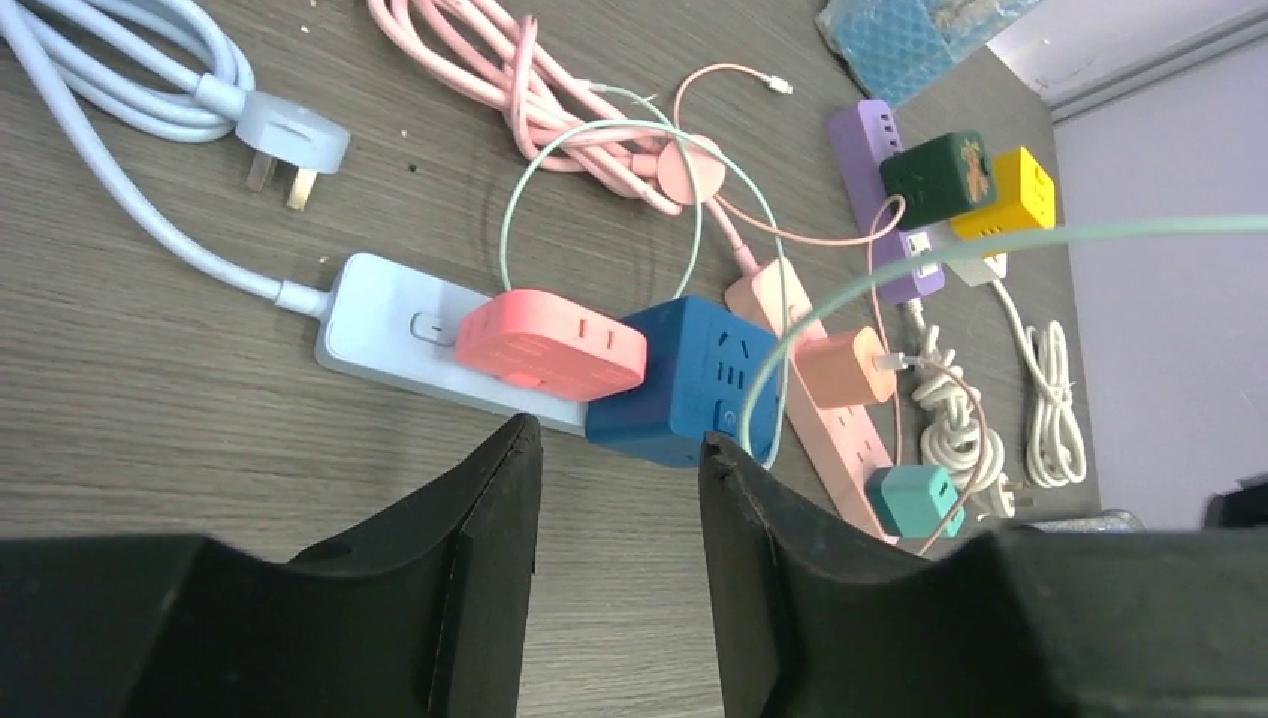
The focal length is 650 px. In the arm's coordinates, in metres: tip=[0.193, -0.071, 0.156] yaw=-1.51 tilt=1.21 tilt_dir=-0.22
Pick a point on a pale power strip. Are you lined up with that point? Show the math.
Pale power strip: pixel (398, 310)
Going straight down, the gripper lands at: (404, 475)
Offset right in the picture ≈ -0.017 m
Offset up in the picture ≈ 0.061 m
Picture right, in the arm's axes = (cos(yaw), sin(yaw)) = (cos(-1.51), sin(-1.51)) = (0.061, -0.998)
Picture up, in the arm's axes = (-sin(yaw), cos(yaw)) = (0.998, 0.061)
Move = offset right × picture right + offset up × picture up = -0.017 × (0.061, -0.998) + 0.061 × (0.998, 0.061) = (0.060, 0.021) m
New position = tip + move = (0.193, -0.071) + (0.060, 0.021) = (0.253, -0.050) m
Length of the move = √(0.060² + 0.021²) = 0.064 m
Lined up (within 0.02 m)? 0.064 ≥ 0.02, so no
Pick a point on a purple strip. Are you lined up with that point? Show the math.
Purple strip: pixel (860, 126)
Going straight down, the gripper lands at: (404, 475)
Offset right in the picture ≈ 0.313 m
Offset up in the picture ≈ 0.274 m
Picture right, in the arm's axes = (cos(yaw), sin(yaw)) = (cos(-1.51), sin(-1.51)) = (0.061, -0.998)
Picture up, in the arm's axes = (-sin(yaw), cos(yaw)) = (0.998, 0.061)
Move = offset right × picture right + offset up × picture up = 0.313 × (0.061, -0.998) + 0.274 × (0.998, 0.061) = (0.293, -0.296) m
New position = tip + move = (0.193, -0.071) + (0.293, -0.296) = (0.486, -0.367) m
Length of the move = √(0.293² + (-0.296)²) = 0.416 m
Lined up (within 0.02 m)? 0.416 ≥ 0.02, so no
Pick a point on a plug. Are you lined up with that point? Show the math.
Plug: pixel (287, 133)
Going straight down, the gripper lands at: (404, 475)
Offset right in the picture ≈ -0.064 m
Offset up in the picture ≈ 0.114 m
Picture right, in the arm's axes = (cos(yaw), sin(yaw)) = (cos(-1.51), sin(-1.51)) = (0.061, -0.998)
Picture up, in the arm's axes = (-sin(yaw), cos(yaw)) = (0.998, 0.061)
Move = offset right × picture right + offset up × picture up = -0.064 × (0.061, -0.998) + 0.114 × (0.998, 0.061) = (0.110, 0.071) m
New position = tip + move = (0.193, -0.071) + (0.110, 0.071) = (0.303, 0.000) m
Length of the move = √(0.110² + 0.071²) = 0.131 m
Lined up (within 0.02 m)? 0.131 ≥ 0.02, so no
